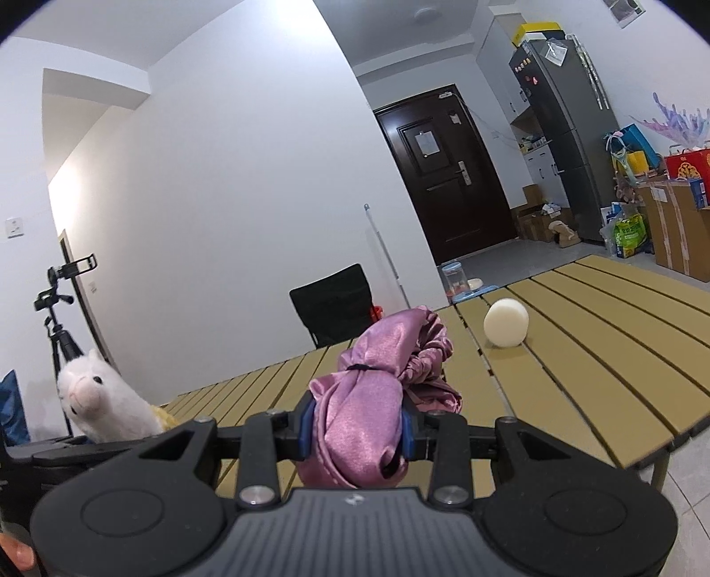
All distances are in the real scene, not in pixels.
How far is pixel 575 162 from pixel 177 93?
311.8cm

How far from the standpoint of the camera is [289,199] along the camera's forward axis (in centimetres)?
184.9

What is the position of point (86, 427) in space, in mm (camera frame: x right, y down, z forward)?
(-168, 66, 146)

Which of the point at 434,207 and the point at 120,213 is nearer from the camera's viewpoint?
the point at 120,213

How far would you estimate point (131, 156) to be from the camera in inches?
74.80

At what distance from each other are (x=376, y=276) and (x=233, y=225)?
963 mm

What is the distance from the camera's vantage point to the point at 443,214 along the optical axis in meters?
3.845

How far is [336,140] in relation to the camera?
5.598 ft

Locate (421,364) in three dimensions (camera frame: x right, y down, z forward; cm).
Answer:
(3.0, 2.0, 14.8)

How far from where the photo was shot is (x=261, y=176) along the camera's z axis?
5.997 ft

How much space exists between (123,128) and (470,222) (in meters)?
3.888

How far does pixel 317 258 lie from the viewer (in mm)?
1924

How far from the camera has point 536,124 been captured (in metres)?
2.856

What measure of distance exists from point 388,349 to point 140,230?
8.605ft

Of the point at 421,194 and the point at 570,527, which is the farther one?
the point at 421,194

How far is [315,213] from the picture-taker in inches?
72.86

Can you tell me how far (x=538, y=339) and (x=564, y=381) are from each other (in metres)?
0.115

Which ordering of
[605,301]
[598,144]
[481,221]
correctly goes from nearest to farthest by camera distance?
1. [605,301]
2. [598,144]
3. [481,221]

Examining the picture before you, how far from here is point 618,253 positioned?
174.5 cm

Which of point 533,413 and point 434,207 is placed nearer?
point 533,413

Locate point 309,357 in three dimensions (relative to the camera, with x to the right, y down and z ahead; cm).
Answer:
(-10.7, 8.2, 74.0)

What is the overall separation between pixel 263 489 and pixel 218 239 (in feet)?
7.166

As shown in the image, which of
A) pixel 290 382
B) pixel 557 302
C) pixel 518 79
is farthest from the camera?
pixel 518 79
